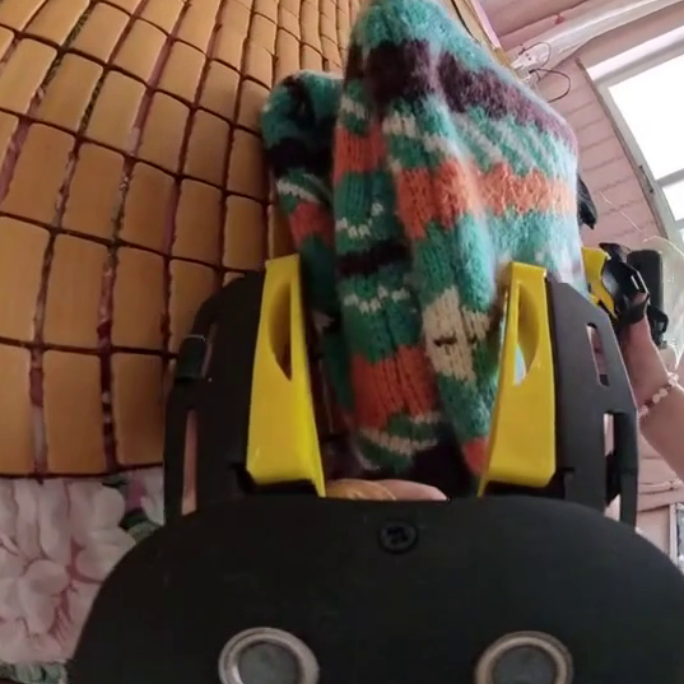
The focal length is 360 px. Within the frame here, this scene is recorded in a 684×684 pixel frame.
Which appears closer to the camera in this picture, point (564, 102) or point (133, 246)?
point (133, 246)

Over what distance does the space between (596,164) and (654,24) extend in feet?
3.01

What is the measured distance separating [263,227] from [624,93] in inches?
86.00

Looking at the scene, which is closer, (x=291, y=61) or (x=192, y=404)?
(x=192, y=404)

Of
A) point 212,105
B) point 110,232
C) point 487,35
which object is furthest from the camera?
point 487,35

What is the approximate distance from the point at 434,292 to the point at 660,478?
5.417 feet

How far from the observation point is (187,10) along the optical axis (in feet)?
0.42

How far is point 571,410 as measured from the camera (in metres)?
0.07

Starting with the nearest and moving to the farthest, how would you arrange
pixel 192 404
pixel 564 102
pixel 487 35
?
pixel 192 404, pixel 487 35, pixel 564 102

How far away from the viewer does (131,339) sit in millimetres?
112

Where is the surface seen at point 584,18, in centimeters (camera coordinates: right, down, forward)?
(114.2, -154.0, 97.3)

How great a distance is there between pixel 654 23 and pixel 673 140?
67.1 cm

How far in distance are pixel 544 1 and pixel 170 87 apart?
7.070 feet

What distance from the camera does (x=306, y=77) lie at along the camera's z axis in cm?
14.0

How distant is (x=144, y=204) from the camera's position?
119 millimetres

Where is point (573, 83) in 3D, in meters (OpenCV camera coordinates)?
(1.169, -1.292, 1.238)

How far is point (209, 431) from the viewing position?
0.260 ft

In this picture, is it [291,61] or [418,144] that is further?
[291,61]

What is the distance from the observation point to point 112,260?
11.0cm

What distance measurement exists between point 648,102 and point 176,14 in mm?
2169

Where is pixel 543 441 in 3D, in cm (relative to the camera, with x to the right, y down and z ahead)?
(4.0, 2.3, 6.6)

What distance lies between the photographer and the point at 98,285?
10.5cm

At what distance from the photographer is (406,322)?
0.11 metres
